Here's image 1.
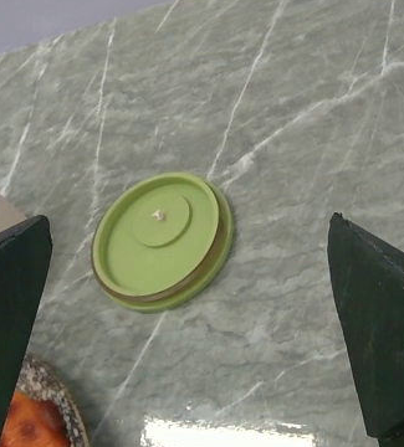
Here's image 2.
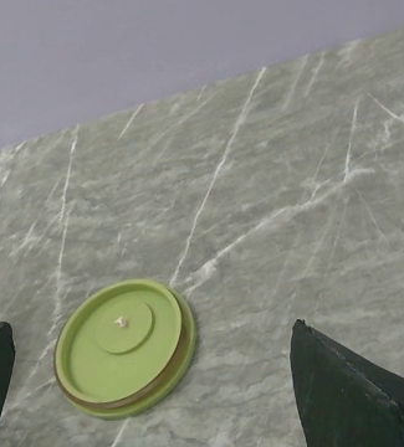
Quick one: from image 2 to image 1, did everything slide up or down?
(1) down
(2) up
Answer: (2) up
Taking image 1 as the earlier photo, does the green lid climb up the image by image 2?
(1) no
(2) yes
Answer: (1) no
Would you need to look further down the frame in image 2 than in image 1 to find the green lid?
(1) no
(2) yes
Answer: (2) yes
